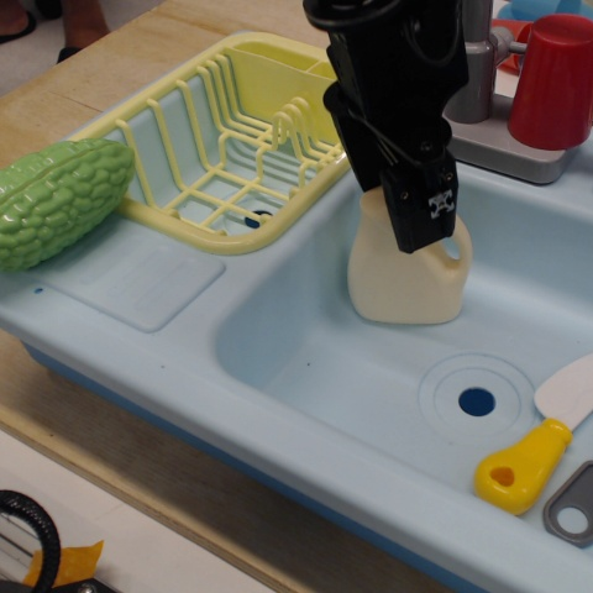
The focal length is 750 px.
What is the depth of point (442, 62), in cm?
29.3
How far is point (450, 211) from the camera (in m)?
0.320
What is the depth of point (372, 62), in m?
0.280
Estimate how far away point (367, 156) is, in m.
0.358
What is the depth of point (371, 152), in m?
0.357
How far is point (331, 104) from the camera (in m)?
0.337
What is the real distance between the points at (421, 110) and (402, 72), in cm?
1.7
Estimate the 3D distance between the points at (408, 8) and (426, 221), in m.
0.091
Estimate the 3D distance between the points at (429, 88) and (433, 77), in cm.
0.5
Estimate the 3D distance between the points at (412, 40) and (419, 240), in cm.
8.8
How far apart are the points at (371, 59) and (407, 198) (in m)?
0.055
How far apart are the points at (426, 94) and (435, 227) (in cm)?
6.0
